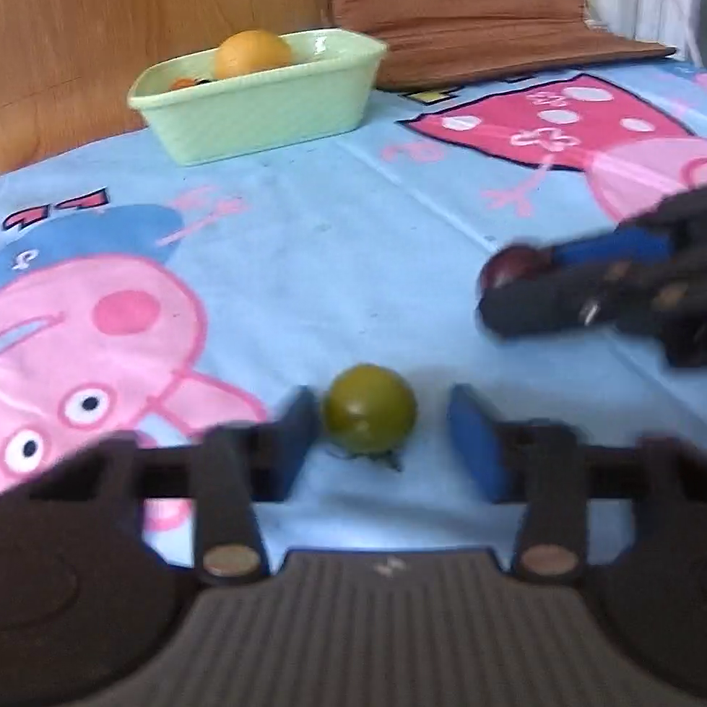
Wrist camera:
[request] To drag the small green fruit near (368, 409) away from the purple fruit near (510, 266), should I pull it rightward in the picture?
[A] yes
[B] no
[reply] [B]
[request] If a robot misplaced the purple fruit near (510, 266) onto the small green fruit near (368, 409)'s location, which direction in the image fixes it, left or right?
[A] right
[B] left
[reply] [A]
